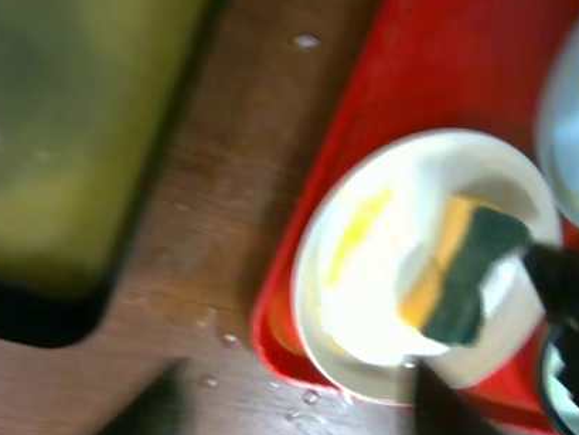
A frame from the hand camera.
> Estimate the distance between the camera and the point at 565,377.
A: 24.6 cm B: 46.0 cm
A
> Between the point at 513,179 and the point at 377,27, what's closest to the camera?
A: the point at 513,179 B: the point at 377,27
B
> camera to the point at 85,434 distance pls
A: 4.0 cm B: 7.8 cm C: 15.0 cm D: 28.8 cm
D
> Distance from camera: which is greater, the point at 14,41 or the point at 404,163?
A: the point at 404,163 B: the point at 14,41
A
